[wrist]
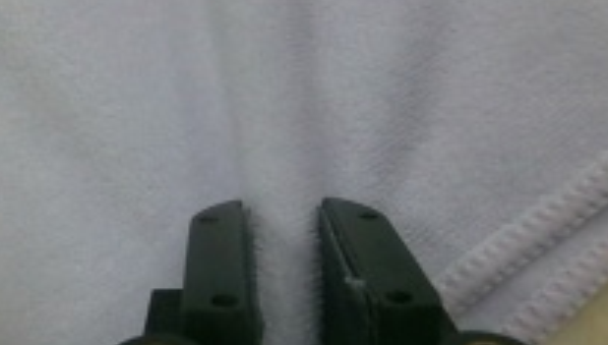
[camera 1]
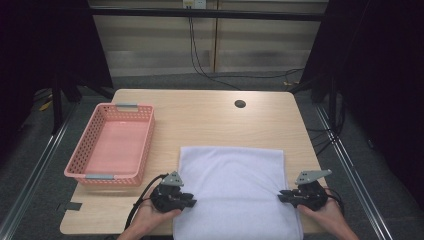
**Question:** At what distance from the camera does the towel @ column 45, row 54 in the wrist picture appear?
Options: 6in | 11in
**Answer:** 6in

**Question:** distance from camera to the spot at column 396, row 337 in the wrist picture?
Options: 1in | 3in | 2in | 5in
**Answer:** 3in

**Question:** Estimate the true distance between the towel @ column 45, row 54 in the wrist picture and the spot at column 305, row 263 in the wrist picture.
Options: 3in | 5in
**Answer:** 3in

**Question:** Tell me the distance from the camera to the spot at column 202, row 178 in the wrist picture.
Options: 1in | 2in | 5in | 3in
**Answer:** 5in

